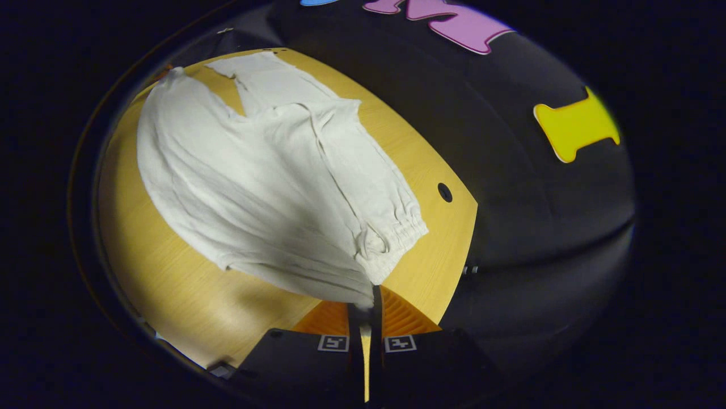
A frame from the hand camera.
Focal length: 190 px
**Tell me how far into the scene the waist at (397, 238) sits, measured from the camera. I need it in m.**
0.266 metres

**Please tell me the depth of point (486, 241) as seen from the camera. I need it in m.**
0.515 metres

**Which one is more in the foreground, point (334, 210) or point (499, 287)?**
point (334, 210)

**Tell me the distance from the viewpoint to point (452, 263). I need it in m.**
0.307 metres

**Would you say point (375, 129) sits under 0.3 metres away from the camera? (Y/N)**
N

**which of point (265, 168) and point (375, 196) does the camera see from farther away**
point (375, 196)

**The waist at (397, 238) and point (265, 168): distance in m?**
0.214 metres

